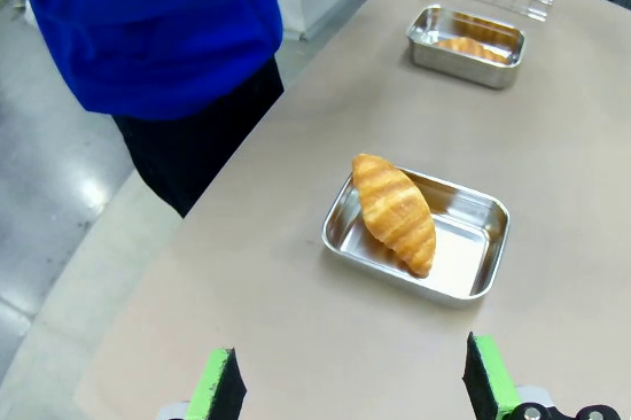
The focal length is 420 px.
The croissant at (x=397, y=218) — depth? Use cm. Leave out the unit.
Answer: 42.4
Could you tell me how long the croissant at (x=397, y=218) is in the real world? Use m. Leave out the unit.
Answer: 0.123
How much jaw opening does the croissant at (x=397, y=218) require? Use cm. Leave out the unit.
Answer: 6.7
